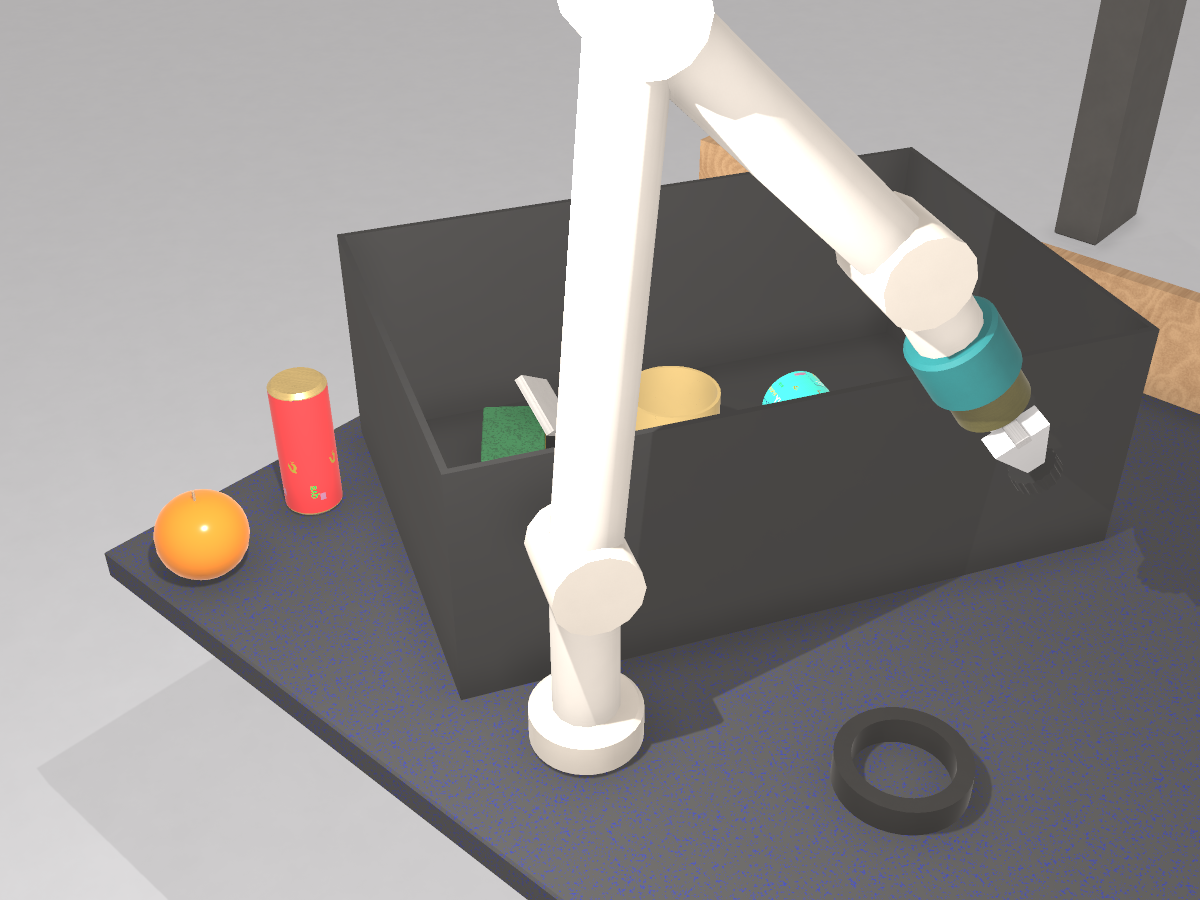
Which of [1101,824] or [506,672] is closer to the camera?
[1101,824]

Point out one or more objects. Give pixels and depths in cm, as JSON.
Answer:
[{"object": "can", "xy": [305, 440], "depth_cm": 123.5}]

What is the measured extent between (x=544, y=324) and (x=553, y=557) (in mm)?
502

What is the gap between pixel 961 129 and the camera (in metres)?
3.930

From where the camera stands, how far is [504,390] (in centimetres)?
142.5

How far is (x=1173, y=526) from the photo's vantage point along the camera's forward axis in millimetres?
1268

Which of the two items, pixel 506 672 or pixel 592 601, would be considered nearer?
pixel 592 601

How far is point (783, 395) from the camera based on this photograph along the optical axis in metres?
1.342

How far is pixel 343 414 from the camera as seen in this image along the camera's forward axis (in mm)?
2743

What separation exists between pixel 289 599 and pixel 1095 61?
2.589 metres

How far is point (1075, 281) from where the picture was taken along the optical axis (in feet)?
3.967

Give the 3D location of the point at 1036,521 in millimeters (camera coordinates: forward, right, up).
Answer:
(1206, 381, -62)

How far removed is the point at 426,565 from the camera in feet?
3.711

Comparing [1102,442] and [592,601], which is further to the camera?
[1102,442]

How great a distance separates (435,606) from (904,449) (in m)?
0.399

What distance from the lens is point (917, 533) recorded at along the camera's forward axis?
1163mm

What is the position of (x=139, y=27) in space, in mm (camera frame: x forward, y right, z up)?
(4702, -1566, 1437)

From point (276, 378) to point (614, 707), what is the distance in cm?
44.5
